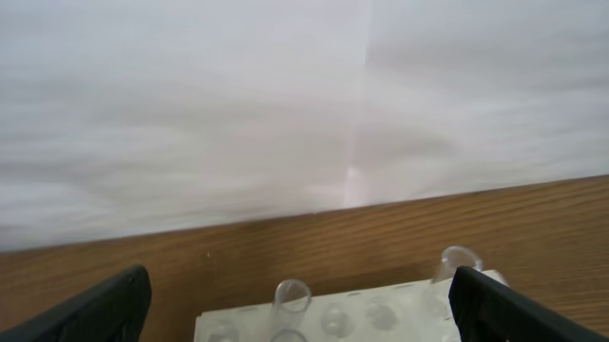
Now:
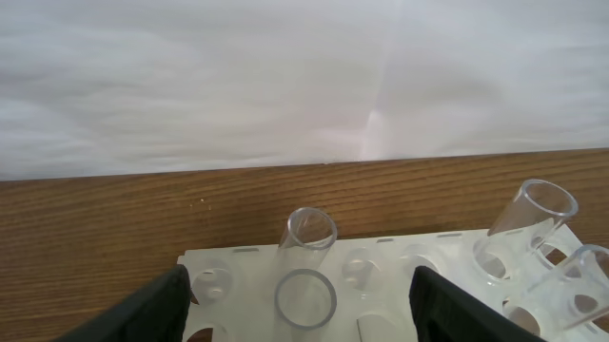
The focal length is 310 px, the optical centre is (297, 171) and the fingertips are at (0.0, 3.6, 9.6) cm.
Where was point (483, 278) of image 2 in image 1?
[432, 320]
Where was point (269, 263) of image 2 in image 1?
[266, 319]
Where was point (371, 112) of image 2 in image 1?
[349, 169]
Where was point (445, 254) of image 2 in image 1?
[401, 302]
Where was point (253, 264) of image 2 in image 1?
[254, 320]
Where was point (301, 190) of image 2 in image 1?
[294, 240]
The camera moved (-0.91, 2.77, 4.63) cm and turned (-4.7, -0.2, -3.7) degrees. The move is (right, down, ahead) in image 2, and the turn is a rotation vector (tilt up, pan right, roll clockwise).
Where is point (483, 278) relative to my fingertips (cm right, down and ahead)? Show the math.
In image 1: (432, 320)
Lens distortion: small
With the camera's turn undone = (432, 320) rotated by (4.7, 0.2, 3.7) degrees = (420, 298)
Shift in x = 420 − 483 = -63 px
Pixels from centre = 420 − 297 = 123 px
Depth = (focal length × move right − pixels from centre × move ahead) ÷ shift = (310 × (-0.91) − 123 × 4.63) ÷ (-63) = (-282.1 − 569.49) ÷ (-63) = -851.59 ÷ (-63) = 13.5 cm
Right of the camera = (x − centre x) × depth ÷ focal length = (483 − 297) × 13.5 ÷ 310 = 8.1 cm
Down from the camera = (y − centre y) × depth ÷ focal length = (278 − 171) × 13.5 ÷ 310 = 4.7 cm
From the fingertips = (right, down, depth) − fingertips = (8.1, 4.7, 13.5) − (0.0, 3.6, 9.6) = (8.1, 1.1, 3.9) cm
If I closed now, would that point be between the fingertips? no
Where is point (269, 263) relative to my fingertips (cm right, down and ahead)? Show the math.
In image 1: (266, 319)
Lens distortion: small
With the camera's turn undone = (266, 319) rotated by (4.7, 0.2, 3.7) degrees = (260, 287)
Shift in y = 287 − 263 = 24 px
Pixels from centre = 287 − 171 = 116 px
Depth = (focal length × move down − pixels from centre × move ahead) ÷ shift = (310 × 2.77 − 116 × 4.63) ÷ 24 = (858.7 − 537.08) ÷ 24 = 321.62 ÷ 24 = 13.4 cm
Right of the camera = (x − centre x) × depth ÷ focal length = (269 − 297) × 13.4 ÷ 310 = -1.2 cm
Down from the camera = (y − centre y) × depth ÷ focal length = (263 − 171) × 13.4 ÷ 310 = 4.0 cm
From the fingertips = (right, down, depth) − fingertips = (-1.2, 4.0, 13.4) − (0.0, 3.6, 9.6) = (-1.2, 0.4, 3.8) cm
If I closed now, would that point be between the fingertips? no
